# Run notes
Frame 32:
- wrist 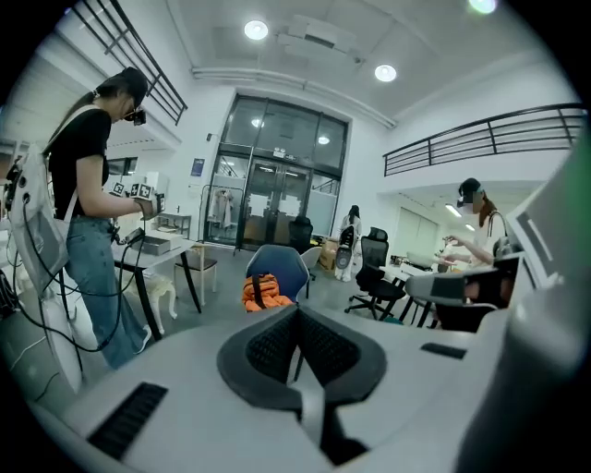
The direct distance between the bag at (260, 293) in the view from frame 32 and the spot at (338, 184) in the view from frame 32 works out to 4.03 meters.
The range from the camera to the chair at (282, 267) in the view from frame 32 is 1.00 meters.
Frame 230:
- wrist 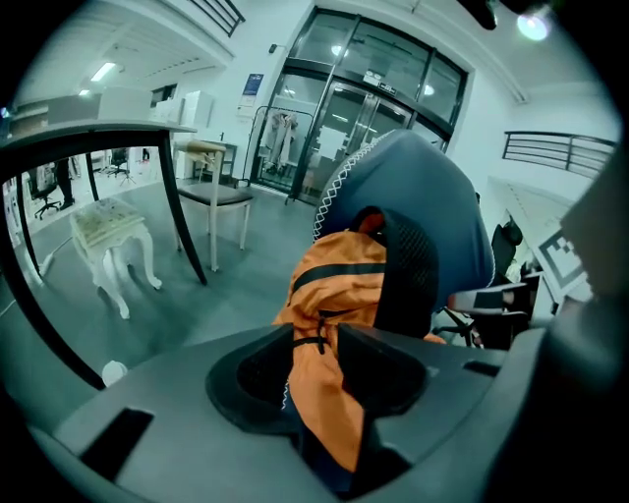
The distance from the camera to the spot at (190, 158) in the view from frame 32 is 2.73 meters.
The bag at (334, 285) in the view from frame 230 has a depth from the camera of 0.17 meters.
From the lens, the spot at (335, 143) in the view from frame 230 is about 2.36 meters away.
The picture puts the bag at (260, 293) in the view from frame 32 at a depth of 0.79 meters.
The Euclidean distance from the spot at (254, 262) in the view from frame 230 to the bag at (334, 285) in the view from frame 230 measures 0.95 meters.
